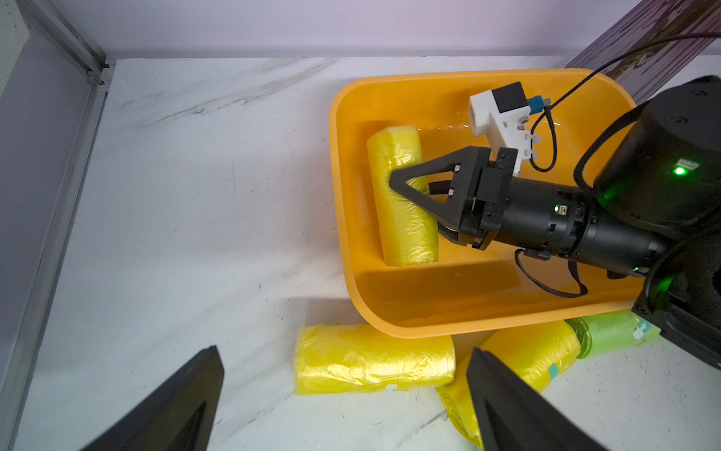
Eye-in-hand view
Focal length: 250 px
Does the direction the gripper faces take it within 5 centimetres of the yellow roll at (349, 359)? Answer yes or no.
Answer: No
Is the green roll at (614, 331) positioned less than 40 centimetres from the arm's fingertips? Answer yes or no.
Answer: Yes
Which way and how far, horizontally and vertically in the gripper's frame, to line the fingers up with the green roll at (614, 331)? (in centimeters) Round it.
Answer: 23 centimetres right, 10 centimetres down
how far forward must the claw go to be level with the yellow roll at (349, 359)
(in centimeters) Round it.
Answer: 8 centimetres
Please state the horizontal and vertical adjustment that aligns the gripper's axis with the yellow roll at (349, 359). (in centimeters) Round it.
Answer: 1 centimetre left / 10 centimetres down
